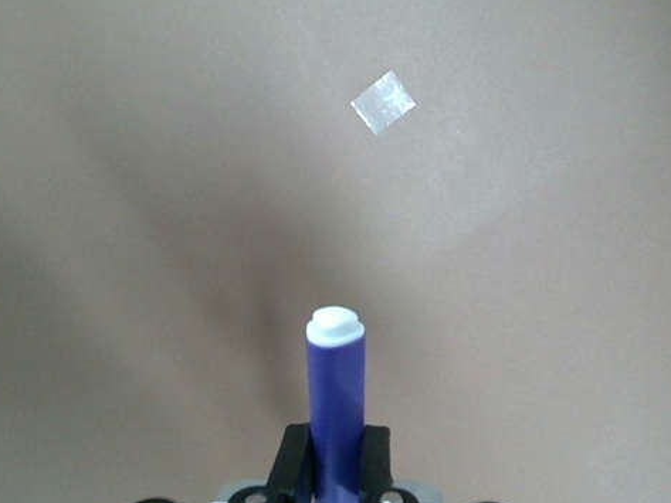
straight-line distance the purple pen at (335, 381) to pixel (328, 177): 19.4 cm
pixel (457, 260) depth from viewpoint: 33.2 cm
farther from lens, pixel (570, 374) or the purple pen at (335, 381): pixel (570, 374)
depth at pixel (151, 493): 36.4 cm
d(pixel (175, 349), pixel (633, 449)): 30.8 cm
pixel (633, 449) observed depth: 35.5 cm
